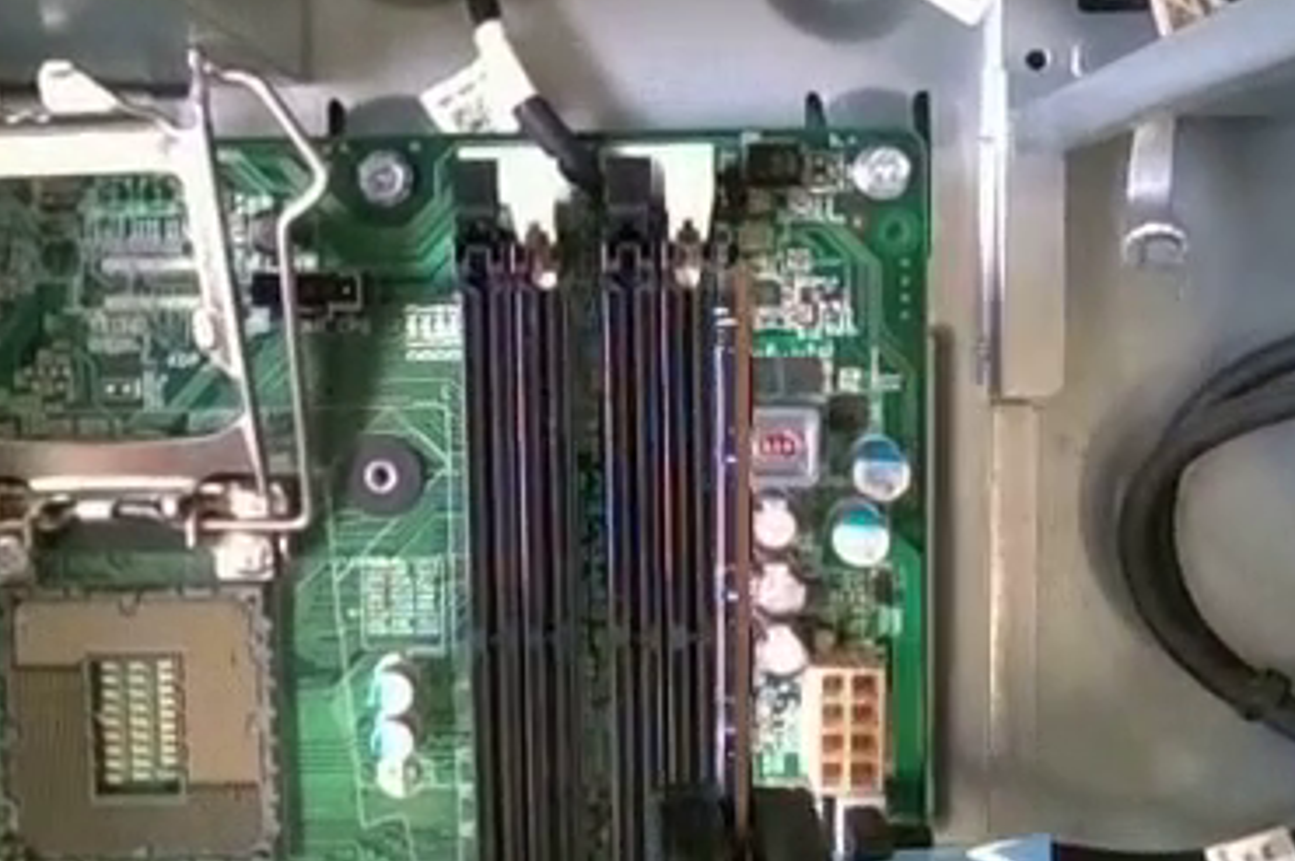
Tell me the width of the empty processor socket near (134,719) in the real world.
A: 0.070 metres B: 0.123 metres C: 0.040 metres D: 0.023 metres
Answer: C
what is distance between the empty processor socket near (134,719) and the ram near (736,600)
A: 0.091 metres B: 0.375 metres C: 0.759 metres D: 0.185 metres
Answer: A
